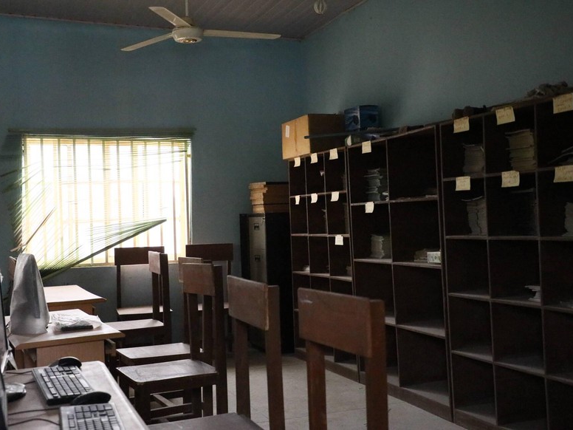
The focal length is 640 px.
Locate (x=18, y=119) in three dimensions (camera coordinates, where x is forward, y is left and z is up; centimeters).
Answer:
(574, 240, 86)

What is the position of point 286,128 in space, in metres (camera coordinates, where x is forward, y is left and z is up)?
(5.76, 0.00, 0.77)

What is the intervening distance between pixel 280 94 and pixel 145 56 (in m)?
1.42

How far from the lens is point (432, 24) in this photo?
4.65m

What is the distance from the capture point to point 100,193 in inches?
236

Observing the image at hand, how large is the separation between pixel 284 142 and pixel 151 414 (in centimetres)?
298

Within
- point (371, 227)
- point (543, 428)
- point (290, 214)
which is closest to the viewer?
point (543, 428)

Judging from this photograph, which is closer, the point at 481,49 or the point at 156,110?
the point at 481,49

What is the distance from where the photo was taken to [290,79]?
6715mm

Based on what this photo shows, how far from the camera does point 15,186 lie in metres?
5.71

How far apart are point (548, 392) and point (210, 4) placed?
4135 mm

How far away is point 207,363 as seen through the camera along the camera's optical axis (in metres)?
3.20

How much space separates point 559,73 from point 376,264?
1.86 m

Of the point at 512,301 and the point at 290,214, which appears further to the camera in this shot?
the point at 290,214

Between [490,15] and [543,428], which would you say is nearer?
[543,428]

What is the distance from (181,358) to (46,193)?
2983mm

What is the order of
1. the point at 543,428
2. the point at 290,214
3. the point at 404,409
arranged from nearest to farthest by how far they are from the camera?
the point at 543,428 < the point at 404,409 < the point at 290,214

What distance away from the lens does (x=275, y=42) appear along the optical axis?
262 inches

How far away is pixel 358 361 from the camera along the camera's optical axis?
4.75 m

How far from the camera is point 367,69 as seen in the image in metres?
5.52

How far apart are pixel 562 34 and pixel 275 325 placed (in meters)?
2.59

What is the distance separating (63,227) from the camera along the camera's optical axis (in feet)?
19.2

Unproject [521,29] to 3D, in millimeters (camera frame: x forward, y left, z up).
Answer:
(3848, -1416, 1113)
